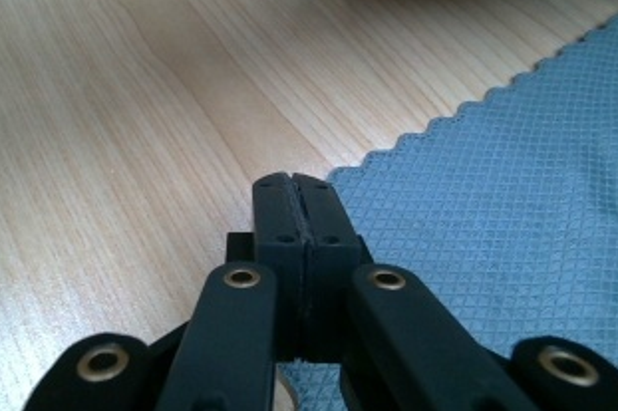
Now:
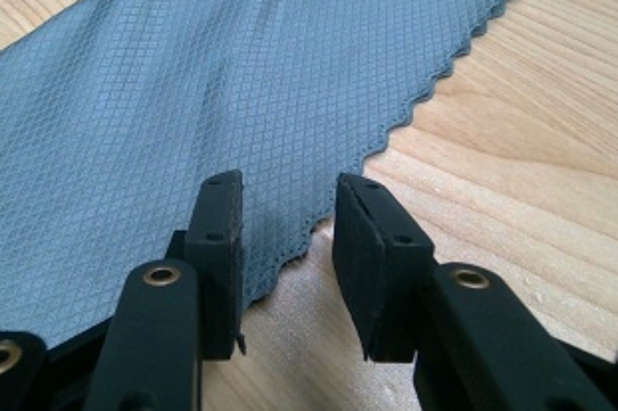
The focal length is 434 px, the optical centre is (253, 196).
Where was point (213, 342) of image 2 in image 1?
on the gripper
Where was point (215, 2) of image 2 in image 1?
out of view
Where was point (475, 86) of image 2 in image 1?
out of view
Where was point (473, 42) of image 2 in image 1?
out of view
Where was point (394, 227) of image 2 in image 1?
on the gripper
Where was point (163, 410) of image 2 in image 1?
on the gripper
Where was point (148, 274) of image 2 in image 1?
on the gripper
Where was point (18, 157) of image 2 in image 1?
out of view
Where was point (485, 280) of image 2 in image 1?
on the gripper
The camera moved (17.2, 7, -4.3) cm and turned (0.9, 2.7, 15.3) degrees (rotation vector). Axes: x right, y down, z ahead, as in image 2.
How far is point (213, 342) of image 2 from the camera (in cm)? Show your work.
In image 1: it moves with the camera, so can't triangulate
Depth ≈ 7.5 cm
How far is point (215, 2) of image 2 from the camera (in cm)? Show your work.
In image 1: out of view, so can't triangulate
Depth ≈ 16.3 cm
